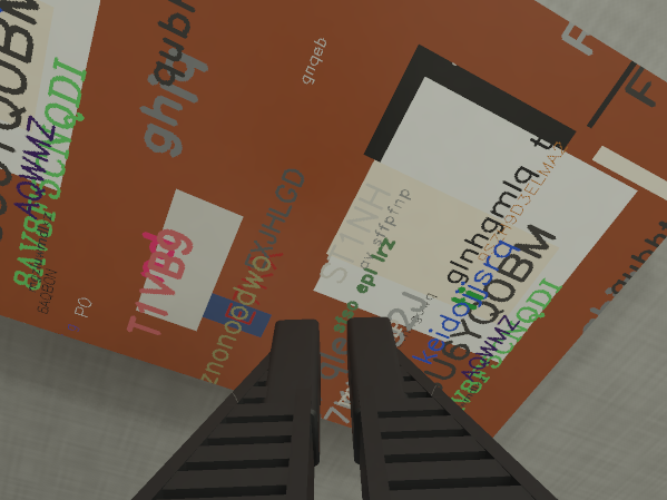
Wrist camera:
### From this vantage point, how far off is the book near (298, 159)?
12.7 centimeters

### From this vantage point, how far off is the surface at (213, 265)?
14.2 centimeters

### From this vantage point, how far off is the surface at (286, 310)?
15.0 centimeters

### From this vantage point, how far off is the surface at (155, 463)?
22.8 centimeters

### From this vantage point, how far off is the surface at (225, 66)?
11.6 centimeters

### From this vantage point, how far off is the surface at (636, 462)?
23.6 centimeters

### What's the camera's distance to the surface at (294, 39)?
11.3 centimeters

